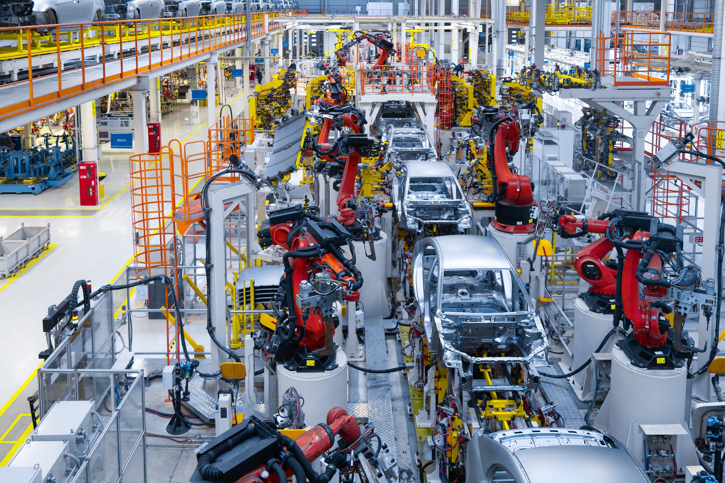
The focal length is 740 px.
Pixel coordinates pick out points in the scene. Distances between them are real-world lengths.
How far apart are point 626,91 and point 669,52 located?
0.95 metres

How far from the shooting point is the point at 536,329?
6.69 metres

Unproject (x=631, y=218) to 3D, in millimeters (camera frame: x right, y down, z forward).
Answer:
(2479, -216, 6832)

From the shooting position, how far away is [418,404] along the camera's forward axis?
753cm

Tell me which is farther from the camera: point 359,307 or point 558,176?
point 558,176

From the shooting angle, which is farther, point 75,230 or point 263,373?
point 75,230

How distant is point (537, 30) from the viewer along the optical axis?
24703 millimetres

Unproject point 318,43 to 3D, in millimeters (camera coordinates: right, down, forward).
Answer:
(-3447, -15365, 57438)

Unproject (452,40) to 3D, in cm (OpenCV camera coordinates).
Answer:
(420, -934, 3444)

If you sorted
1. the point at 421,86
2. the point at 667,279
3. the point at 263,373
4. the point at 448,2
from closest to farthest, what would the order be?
the point at 667,279 < the point at 263,373 < the point at 421,86 < the point at 448,2

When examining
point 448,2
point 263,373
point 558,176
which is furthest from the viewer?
point 448,2

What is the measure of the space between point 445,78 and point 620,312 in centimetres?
1486

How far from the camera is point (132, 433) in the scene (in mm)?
6137

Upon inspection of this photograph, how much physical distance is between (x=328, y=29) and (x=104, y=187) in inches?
632

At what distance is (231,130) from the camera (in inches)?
466

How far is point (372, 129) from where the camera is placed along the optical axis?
16.6 m

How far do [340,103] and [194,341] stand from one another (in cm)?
800

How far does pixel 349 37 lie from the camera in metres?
31.9

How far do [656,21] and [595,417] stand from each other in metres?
24.4

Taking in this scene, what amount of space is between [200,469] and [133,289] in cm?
811

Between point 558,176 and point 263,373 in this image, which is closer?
point 263,373

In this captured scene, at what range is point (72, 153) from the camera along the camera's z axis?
66.2ft

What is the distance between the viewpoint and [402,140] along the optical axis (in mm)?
14461
